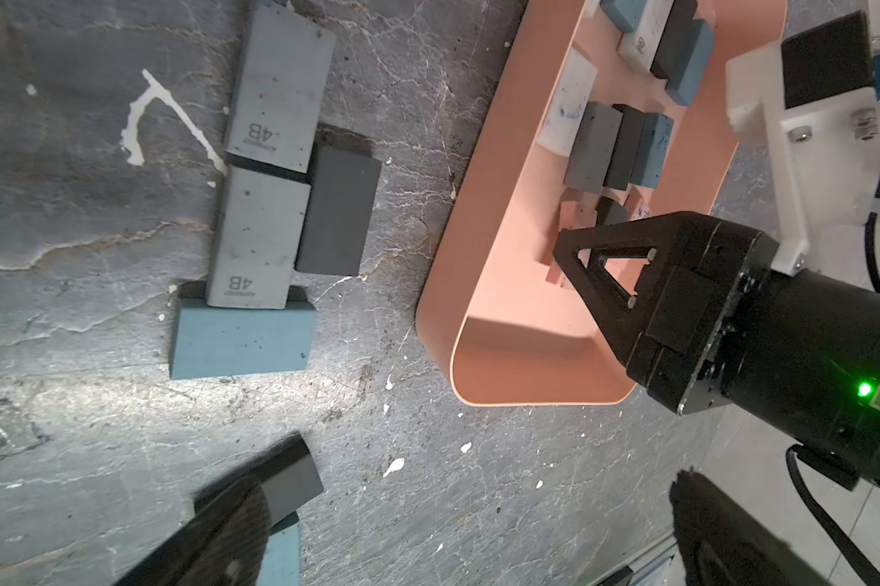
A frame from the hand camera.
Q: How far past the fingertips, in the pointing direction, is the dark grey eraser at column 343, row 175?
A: around 8.7 cm
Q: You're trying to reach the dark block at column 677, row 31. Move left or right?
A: right
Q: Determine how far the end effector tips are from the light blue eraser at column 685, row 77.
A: around 27.6 cm
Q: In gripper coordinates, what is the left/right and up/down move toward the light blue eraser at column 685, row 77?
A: right by 13.8 cm, then up by 7.0 cm
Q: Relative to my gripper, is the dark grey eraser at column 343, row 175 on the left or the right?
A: left
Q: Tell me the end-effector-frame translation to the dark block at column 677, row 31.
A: right by 12.2 cm, then up by 9.5 cm, then forward by 21.7 cm
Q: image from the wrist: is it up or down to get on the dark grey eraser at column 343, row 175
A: up
